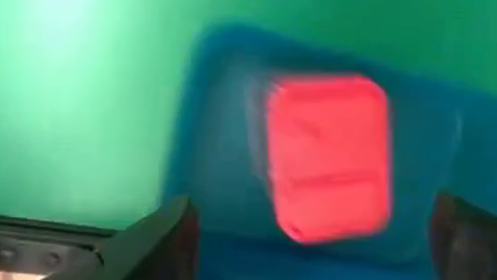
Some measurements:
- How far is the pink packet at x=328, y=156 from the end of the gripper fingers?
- about 0.074 meters
